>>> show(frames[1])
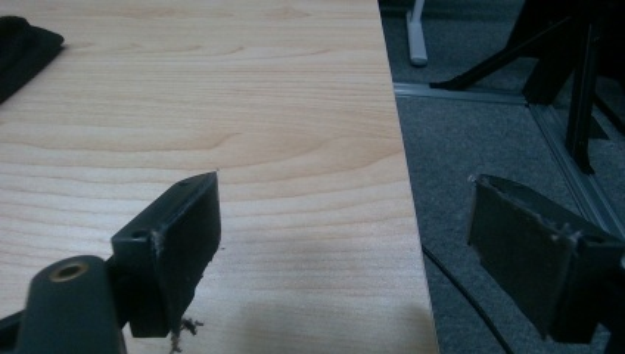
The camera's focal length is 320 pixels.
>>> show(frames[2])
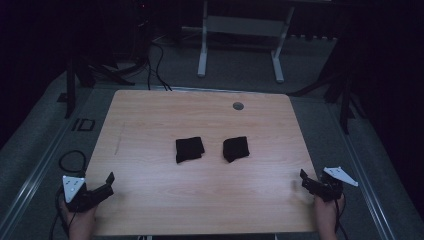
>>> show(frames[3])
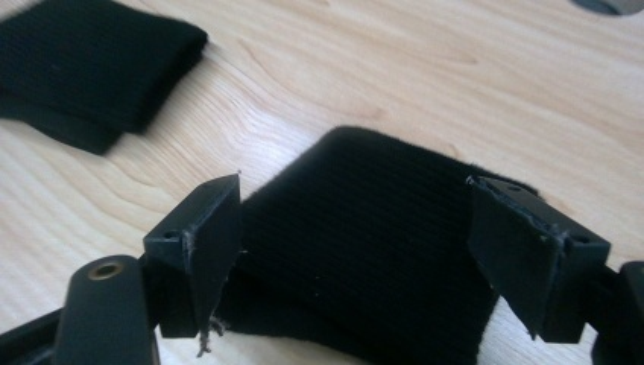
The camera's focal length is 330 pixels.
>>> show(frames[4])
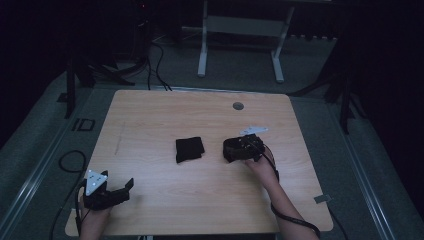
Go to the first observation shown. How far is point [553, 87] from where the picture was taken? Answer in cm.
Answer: 103.5
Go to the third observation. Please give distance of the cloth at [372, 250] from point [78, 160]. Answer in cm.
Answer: 14.8
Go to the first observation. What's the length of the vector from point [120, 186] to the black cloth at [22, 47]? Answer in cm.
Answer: 15.4
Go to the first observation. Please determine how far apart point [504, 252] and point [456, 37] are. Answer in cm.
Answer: 161.4
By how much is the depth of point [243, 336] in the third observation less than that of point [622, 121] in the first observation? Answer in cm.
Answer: 85.8
